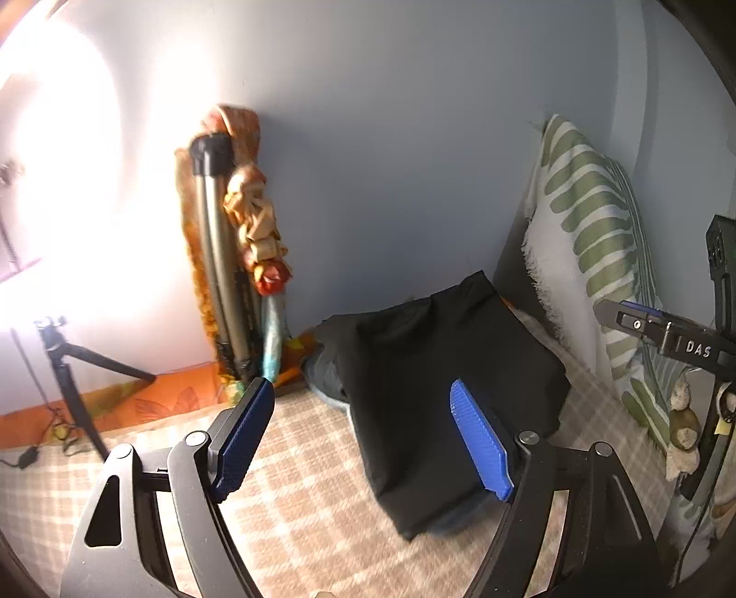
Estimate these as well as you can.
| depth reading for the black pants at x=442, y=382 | 0.260 m |
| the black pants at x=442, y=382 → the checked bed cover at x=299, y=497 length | 0.179 m |
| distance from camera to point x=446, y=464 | 0.207 m |
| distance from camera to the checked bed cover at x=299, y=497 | 0.229 m |
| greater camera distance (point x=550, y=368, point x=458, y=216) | point x=458, y=216 |
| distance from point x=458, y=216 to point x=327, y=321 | 0.270 m |
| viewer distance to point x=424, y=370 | 0.267 m |
